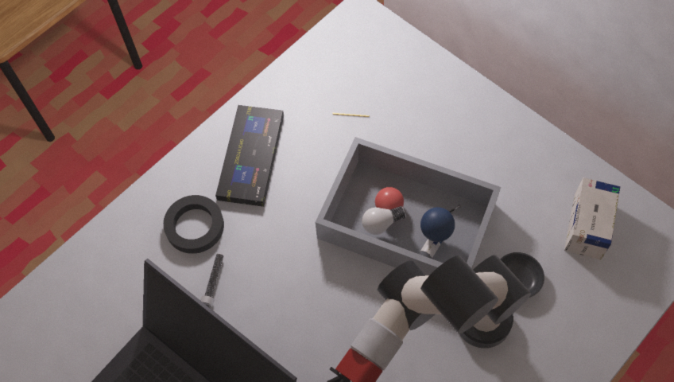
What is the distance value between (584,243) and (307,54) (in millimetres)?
714

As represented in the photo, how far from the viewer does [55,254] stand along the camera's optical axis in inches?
64.81

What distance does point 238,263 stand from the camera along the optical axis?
64.14 inches

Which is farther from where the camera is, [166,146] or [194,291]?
[166,146]

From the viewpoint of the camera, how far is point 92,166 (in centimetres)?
269.8

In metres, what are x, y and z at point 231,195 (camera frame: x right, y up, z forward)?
(-0.208, -0.009, 1.671)

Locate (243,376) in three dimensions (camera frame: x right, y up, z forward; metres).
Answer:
(-0.157, -0.312, 1.418)

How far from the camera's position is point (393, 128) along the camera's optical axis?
5.771 ft

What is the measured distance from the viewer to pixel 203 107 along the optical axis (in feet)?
9.155

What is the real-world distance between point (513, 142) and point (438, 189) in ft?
0.634

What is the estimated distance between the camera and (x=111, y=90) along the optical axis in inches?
111.44

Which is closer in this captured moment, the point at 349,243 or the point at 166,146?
the point at 349,243

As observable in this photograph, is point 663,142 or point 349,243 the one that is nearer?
point 349,243

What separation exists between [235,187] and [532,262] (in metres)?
0.595

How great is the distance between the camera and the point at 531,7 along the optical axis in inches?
67.65

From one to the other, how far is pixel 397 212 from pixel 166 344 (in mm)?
493

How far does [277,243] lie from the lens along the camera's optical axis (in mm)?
1646
